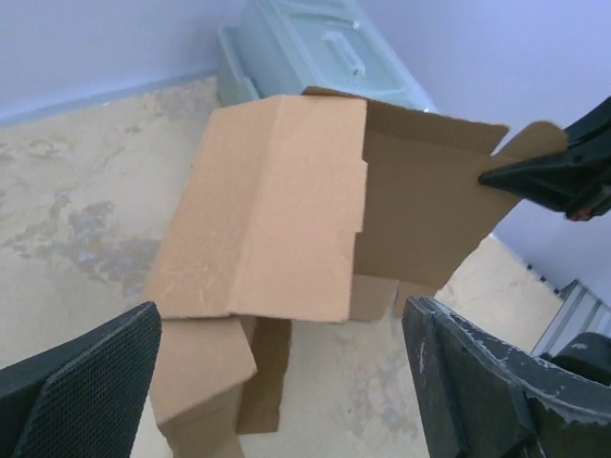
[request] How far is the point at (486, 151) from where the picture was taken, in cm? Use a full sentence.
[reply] The z-distance from the camera to the point at (486, 151) is 38.6 cm.
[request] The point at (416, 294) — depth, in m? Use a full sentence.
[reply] The point at (416, 294) lies at roughly 0.630 m from the camera.
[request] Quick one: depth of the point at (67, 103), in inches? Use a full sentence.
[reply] From the lens, the point at (67, 103) is about 27.6 in away.
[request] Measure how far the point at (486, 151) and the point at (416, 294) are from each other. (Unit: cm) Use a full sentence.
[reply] From the point at (486, 151) to the point at (416, 294) it is 28.8 cm.
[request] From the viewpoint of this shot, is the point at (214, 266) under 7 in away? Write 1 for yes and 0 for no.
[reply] 0
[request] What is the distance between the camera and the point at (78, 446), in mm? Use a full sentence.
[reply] Looking through the camera, the point at (78, 446) is about 95 mm away.
